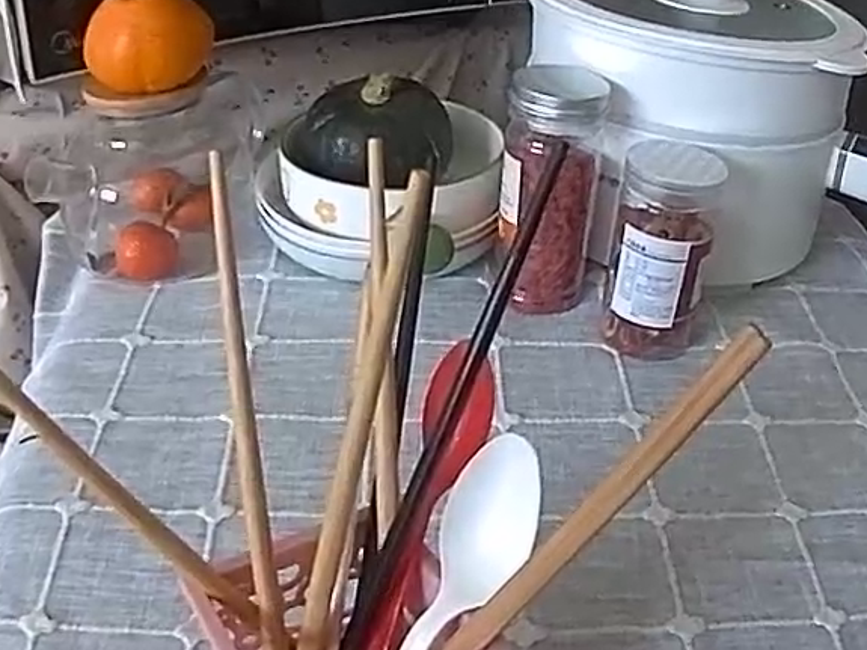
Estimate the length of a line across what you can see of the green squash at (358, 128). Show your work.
Physical span ≈ 10.1 cm
Edge pixels: (296, 122), (452, 137)
Span in the image = √((452 − 296)² + (137 − 122)²) = 157 px
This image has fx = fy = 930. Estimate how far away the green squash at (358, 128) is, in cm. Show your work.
Distance = focal length × physical span ÷ span in the image = 930 × 10.1 ÷ 157 = 59.8 cm
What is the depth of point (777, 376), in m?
0.530
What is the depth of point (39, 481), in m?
0.452
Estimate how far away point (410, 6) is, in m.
0.692
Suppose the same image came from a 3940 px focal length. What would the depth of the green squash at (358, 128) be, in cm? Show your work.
Distance = focal length × physical span ÷ span in the image = 3940 × 10.1 ÷ 157 = 253.5 cm
